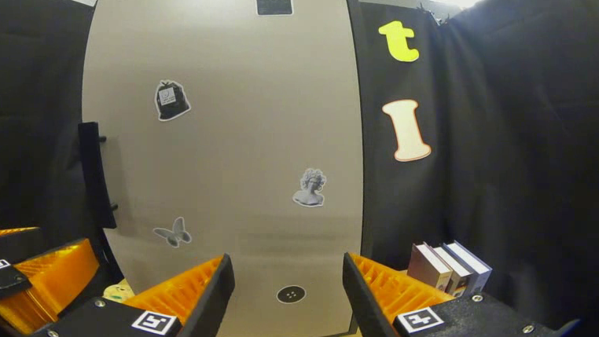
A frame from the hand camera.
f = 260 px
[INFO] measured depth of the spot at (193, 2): 20.4 centimeters
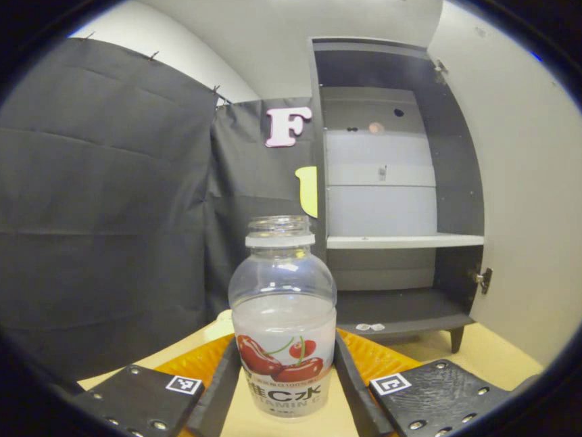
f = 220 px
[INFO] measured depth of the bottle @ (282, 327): 9.7 centimeters
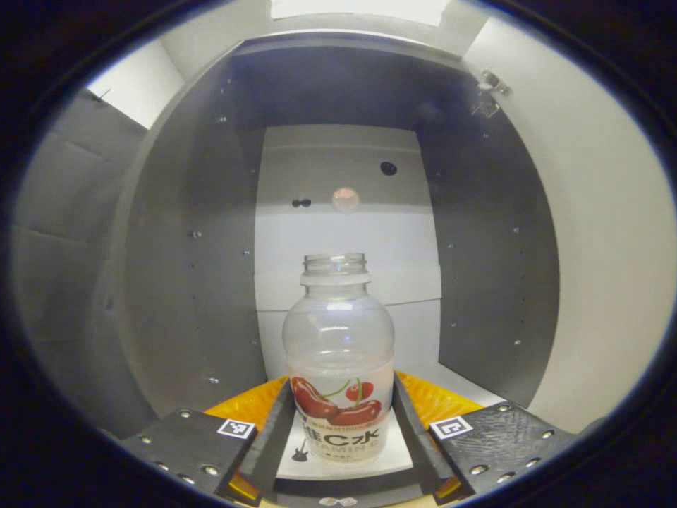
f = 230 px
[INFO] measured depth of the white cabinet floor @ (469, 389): 24.3 centimeters
